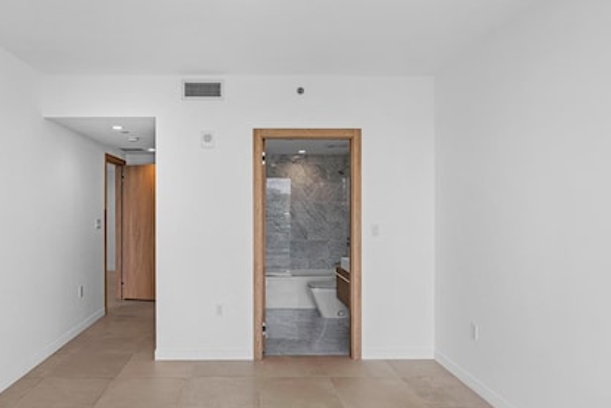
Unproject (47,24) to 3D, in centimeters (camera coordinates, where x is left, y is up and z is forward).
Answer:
(171, 119, 299)

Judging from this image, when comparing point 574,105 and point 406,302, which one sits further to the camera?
point 406,302

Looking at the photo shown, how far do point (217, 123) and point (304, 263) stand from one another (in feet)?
13.3

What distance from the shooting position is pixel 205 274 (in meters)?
4.35

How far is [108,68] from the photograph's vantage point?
4.02 meters

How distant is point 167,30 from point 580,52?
2.44m

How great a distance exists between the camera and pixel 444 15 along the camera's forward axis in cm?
319

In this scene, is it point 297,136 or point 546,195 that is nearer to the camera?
point 546,195

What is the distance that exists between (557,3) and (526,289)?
65.4 inches

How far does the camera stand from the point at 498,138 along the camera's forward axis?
11.5 ft

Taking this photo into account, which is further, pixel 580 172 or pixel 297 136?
pixel 297 136

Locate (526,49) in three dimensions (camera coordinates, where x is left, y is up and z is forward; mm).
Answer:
(-1344, 954, 3169)

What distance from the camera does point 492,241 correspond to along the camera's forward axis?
3.57m

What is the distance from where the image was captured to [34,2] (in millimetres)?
2660

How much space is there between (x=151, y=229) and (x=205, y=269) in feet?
9.48

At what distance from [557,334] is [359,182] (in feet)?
6.95

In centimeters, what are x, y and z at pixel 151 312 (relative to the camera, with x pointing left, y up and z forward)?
(206, -144, 613)

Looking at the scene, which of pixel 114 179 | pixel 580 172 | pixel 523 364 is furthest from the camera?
pixel 114 179

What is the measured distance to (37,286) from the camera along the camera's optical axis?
3942 millimetres

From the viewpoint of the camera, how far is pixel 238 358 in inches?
171

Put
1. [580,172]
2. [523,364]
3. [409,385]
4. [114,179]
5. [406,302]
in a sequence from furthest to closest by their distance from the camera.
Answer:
[114,179]
[406,302]
[409,385]
[523,364]
[580,172]

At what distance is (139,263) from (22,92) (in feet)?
12.2

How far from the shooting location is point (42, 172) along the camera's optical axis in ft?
13.4
